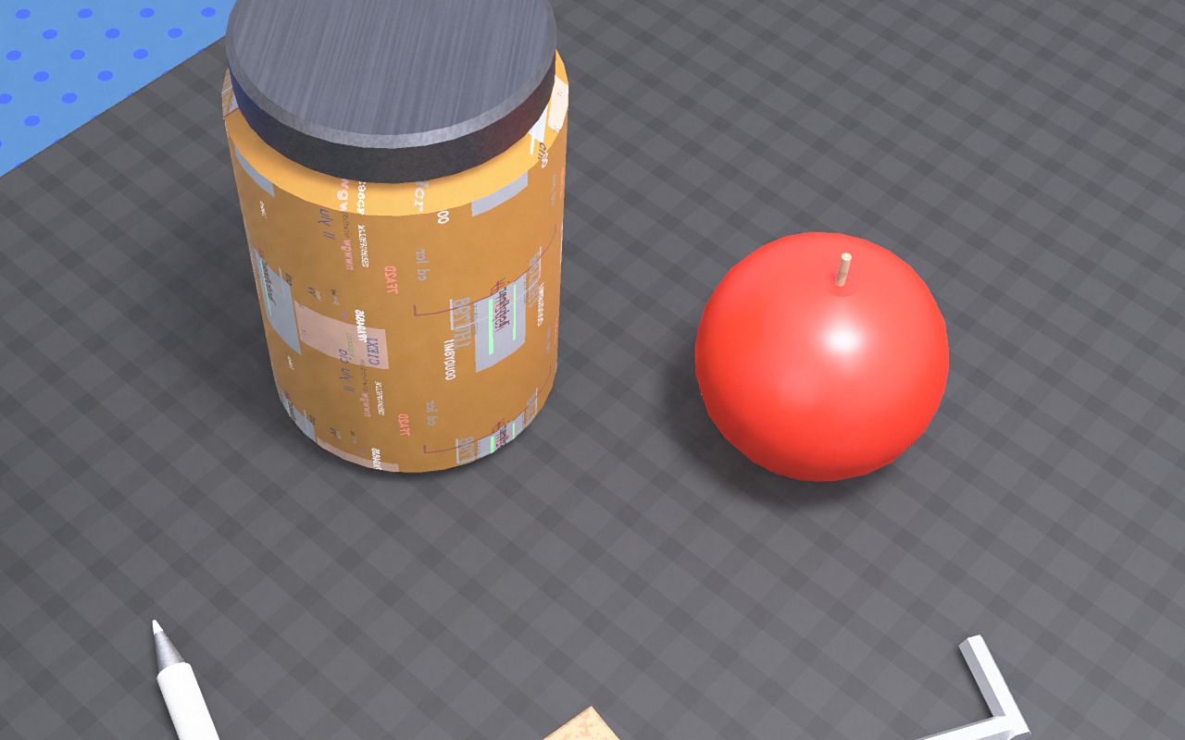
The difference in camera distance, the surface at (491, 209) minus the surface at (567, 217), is -5.6 in.
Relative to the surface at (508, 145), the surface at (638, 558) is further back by 2.9 in.
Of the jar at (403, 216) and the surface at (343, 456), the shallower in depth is the jar at (403, 216).
